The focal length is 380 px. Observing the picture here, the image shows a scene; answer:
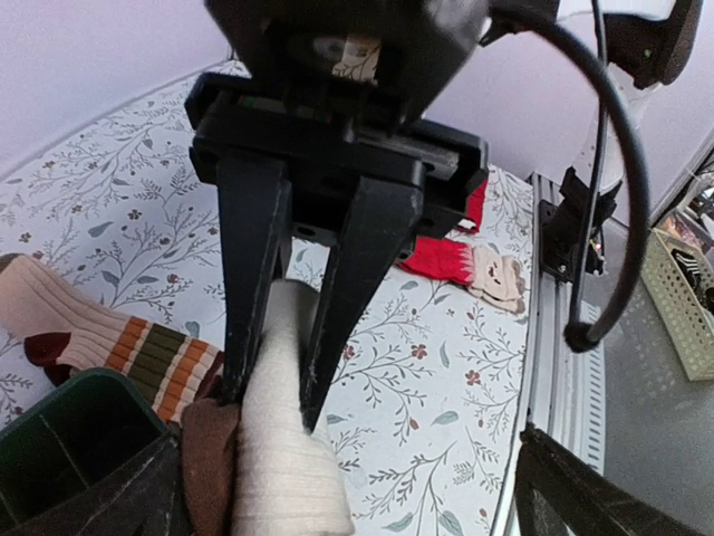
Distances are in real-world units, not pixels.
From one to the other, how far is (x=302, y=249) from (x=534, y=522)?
0.370 m

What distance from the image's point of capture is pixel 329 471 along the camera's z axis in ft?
0.327

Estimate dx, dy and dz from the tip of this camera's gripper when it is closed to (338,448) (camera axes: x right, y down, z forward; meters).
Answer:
(-0.012, 0.099, 0.192)

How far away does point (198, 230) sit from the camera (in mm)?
402

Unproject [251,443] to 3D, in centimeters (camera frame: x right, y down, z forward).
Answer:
(-2.7, 4.8, 9.1)

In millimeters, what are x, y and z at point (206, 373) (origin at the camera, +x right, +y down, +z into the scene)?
(-121, 91, 290)

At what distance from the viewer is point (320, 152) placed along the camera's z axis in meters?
0.104

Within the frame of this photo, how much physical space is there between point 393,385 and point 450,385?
0.195 ft

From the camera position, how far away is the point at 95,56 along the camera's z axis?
449 mm

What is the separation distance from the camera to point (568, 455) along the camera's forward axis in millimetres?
72

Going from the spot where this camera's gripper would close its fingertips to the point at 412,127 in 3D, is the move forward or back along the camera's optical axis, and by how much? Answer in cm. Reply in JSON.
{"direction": "forward", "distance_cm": 1.8}

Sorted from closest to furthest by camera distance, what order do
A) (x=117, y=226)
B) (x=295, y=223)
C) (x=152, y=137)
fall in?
(x=295, y=223) < (x=117, y=226) < (x=152, y=137)

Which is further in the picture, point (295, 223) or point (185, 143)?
point (185, 143)

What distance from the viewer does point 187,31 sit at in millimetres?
615

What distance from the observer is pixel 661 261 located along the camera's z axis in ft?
1.761

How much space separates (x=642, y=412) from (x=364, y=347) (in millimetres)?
387

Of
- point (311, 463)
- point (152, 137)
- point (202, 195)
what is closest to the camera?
point (311, 463)

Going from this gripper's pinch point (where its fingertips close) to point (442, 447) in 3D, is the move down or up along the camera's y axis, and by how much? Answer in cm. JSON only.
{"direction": "down", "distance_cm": 11.2}

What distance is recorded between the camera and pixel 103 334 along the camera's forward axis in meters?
0.281

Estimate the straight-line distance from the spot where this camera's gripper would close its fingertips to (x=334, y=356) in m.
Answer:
0.029

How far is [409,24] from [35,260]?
42.5cm

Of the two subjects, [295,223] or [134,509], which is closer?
[134,509]

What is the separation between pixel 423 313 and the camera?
1.324 feet

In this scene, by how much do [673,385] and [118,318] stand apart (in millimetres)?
728

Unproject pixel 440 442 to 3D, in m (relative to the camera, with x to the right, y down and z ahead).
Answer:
(0.077, 0.160, 0.308)

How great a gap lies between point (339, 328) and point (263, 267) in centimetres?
2.7

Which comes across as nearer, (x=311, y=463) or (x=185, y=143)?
(x=311, y=463)
